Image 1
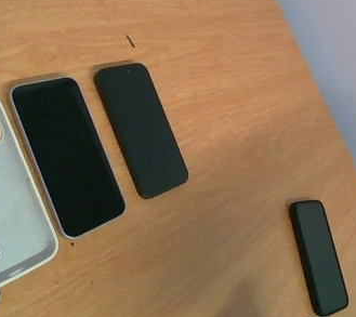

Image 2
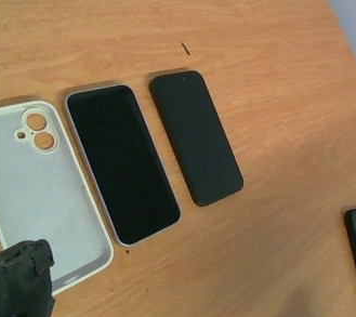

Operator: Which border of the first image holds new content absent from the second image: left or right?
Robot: Right
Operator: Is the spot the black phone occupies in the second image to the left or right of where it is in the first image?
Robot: Right
